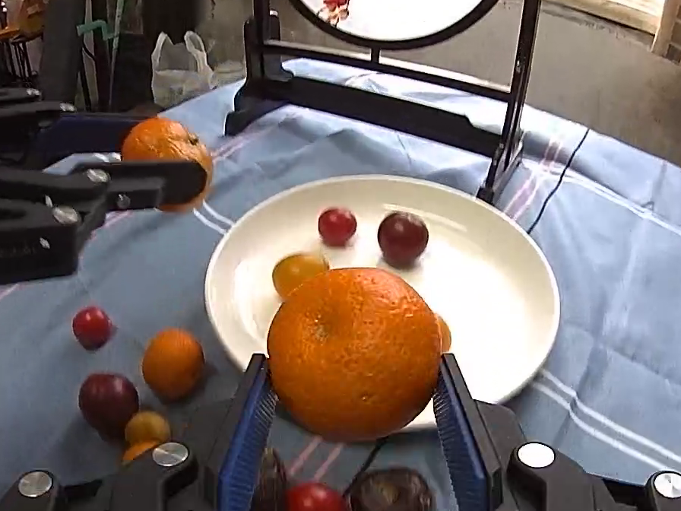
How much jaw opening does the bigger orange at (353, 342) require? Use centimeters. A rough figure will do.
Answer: 4 centimeters.
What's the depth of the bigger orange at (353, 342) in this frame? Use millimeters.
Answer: 103 millimeters.
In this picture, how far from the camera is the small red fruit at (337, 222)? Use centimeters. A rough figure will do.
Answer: 38 centimeters.
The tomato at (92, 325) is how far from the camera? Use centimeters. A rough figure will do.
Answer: 30 centimeters.
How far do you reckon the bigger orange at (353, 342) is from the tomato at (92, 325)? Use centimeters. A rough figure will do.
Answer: 27 centimeters.
